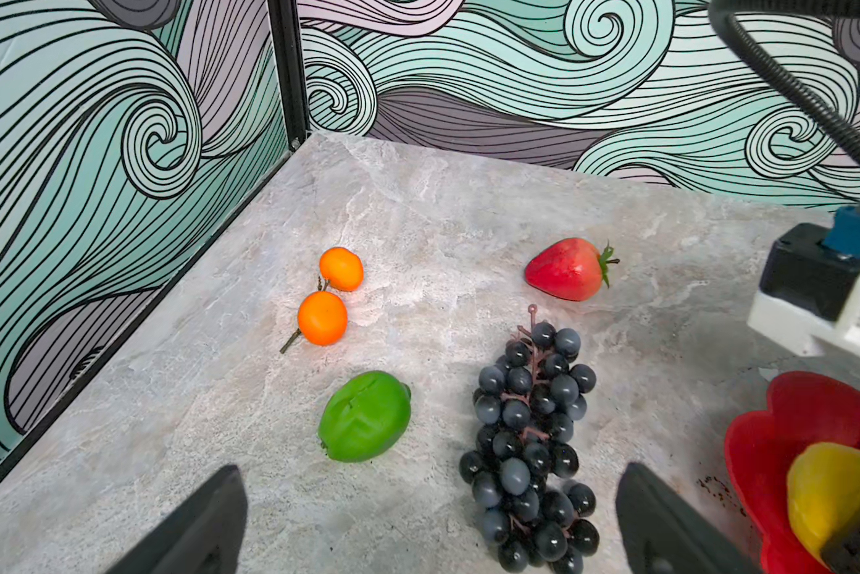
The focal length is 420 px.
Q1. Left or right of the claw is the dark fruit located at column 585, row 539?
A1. Right.

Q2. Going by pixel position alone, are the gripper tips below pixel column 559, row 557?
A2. No.

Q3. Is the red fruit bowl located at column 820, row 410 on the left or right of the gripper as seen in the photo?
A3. Right.

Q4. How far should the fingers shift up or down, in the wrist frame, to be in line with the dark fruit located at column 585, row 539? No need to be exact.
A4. Down 18 cm.

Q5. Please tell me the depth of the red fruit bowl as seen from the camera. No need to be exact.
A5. 30 cm.

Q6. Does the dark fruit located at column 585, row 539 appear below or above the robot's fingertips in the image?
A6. Below.

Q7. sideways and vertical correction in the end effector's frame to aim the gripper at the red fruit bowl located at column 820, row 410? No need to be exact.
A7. Right 28 cm, then down 15 cm.

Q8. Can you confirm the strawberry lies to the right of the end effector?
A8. Yes.

